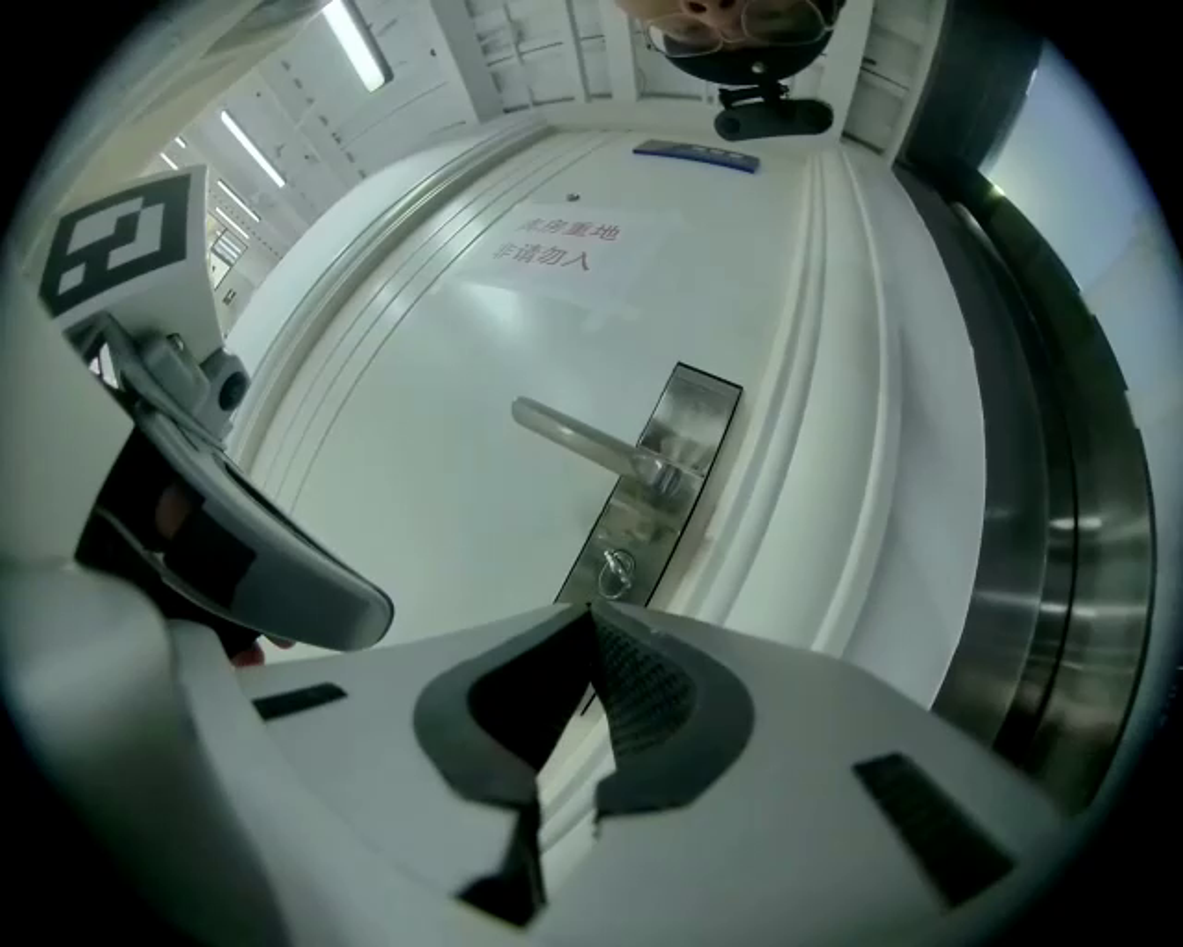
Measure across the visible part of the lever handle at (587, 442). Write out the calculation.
True size ~ 12.1 cm
Edge pixels: (512, 410), (663, 475)
Apparent size = sqrt((663 - 512)**2 + (475 - 410)**2) = 164 px
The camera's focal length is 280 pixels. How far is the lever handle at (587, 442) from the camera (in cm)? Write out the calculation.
Distance from the camera = focal length * true size / apparent size = 280 * 12.1 / 164 = 20.7 cm
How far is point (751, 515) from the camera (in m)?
0.187
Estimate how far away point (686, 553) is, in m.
0.216
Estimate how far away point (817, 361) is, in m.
0.207
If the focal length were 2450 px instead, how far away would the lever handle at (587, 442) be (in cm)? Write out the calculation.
Distance from the camera = focal length * true size / apparent size = 2450 * 12.1 / 164 = 180.8 cm
